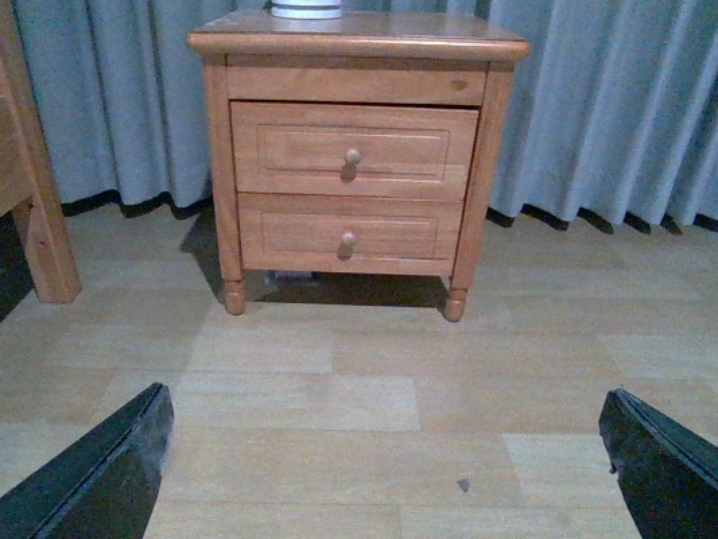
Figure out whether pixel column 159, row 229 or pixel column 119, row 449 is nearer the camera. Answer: Pixel column 119, row 449
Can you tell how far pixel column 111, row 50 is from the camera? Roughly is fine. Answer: 1051 mm
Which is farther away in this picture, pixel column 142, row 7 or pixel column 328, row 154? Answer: Pixel column 142, row 7
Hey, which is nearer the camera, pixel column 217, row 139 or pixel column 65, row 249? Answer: Pixel column 217, row 139
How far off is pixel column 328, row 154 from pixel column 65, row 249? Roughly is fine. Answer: 521 mm
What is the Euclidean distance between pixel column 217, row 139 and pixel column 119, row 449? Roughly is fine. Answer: 778 mm
